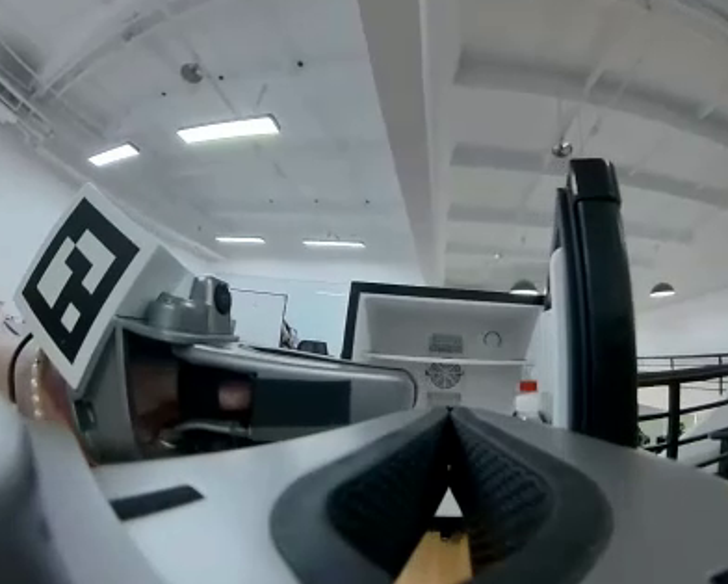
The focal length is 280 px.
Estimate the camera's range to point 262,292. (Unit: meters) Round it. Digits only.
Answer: 4.85
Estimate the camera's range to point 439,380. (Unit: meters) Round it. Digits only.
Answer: 0.70
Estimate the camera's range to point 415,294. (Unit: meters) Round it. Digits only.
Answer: 0.55
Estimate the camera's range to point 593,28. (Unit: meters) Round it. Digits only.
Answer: 1.26
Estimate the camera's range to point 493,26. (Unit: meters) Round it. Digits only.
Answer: 1.68
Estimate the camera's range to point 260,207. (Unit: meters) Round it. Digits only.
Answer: 6.27
